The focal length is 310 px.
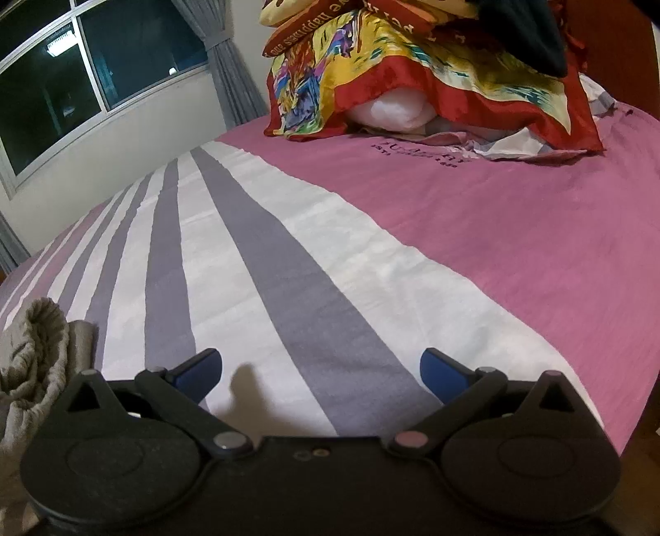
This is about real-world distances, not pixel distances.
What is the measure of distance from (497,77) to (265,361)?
0.499m

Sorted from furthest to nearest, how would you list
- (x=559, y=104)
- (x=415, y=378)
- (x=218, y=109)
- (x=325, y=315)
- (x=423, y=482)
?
(x=218, y=109) → (x=559, y=104) → (x=325, y=315) → (x=415, y=378) → (x=423, y=482)

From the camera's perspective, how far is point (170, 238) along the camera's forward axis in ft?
1.258

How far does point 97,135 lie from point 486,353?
7.097ft

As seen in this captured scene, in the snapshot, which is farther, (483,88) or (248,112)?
(248,112)

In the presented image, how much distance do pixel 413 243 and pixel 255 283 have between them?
0.432 ft

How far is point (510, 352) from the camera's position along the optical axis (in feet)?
0.441

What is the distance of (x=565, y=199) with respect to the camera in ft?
0.771

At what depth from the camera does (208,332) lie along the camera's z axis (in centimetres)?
21.6

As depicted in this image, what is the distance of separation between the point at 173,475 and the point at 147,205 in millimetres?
689

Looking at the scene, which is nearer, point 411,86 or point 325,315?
point 325,315

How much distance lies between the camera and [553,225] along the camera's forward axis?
8.25 inches

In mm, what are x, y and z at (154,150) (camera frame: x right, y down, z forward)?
(-1088, -829, 1612)

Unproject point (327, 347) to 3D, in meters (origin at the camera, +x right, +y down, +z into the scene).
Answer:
(0.002, 0.039, 0.177)

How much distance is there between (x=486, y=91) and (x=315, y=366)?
43.8 cm

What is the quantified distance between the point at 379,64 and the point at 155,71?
1861 mm

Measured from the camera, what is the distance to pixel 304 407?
15.1 centimetres

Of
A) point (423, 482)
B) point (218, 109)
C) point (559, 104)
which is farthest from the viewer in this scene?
point (218, 109)

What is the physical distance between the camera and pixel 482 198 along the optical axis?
26.9 cm

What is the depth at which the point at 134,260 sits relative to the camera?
1.201ft

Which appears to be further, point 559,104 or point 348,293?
point 559,104

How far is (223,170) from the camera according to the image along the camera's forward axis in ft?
1.917

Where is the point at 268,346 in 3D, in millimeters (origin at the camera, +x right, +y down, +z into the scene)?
(-35, 42, 190)
